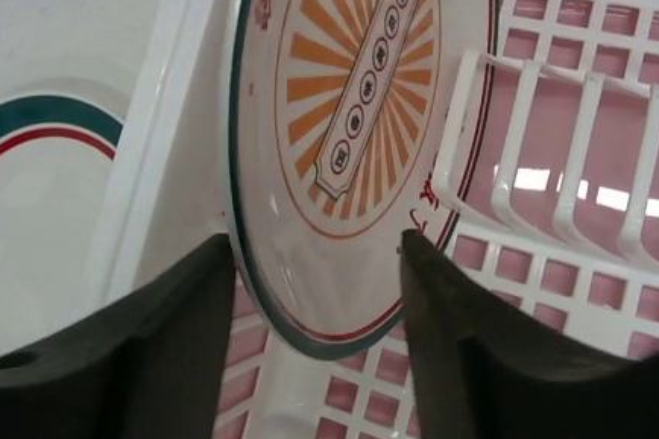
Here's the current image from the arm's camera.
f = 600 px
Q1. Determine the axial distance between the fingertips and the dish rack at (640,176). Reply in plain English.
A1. The gripper's remaining advance to be level with the dish rack at (640,176) is 7.8 cm.

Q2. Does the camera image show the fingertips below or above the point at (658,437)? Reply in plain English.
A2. The fingertips appear above the point at (658,437) in the camera image.

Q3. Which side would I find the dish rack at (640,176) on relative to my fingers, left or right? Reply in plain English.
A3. To bring the tool in line with the dish rack at (640,176), nudge it right.

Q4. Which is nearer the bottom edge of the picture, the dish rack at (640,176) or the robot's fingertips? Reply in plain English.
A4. The robot's fingertips are closer to the bottom edge than the dish rack at (640,176).

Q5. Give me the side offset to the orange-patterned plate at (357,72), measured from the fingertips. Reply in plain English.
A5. With respect to the gripper tips, the lateral displacement of the orange-patterned plate at (357,72) is 1.1 cm right.

